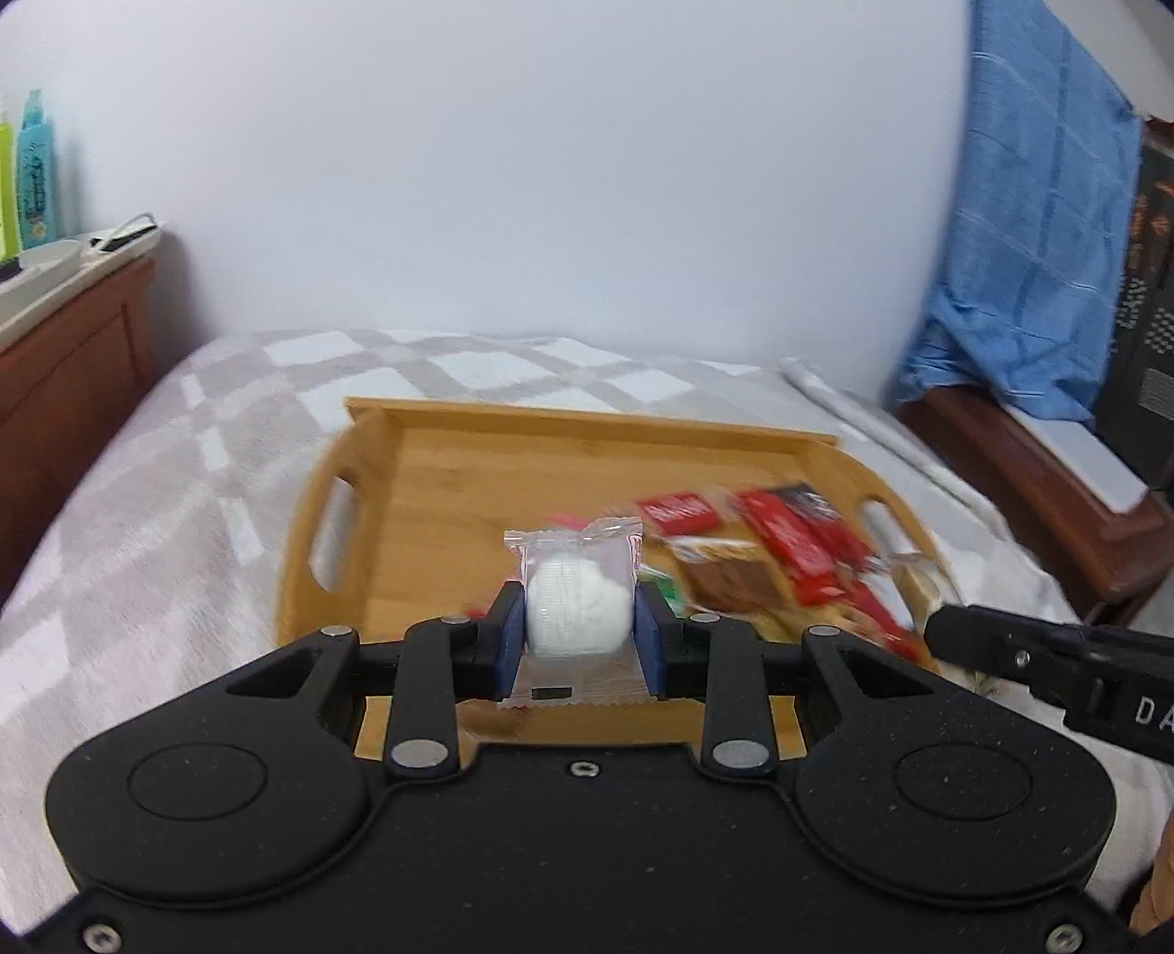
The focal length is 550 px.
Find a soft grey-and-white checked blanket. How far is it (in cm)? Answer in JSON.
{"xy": [148, 591], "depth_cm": 22.5}
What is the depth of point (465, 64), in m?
0.419
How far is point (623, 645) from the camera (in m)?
0.138
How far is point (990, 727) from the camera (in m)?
0.053
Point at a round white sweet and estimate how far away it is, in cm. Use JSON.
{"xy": [577, 610], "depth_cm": 13.8}
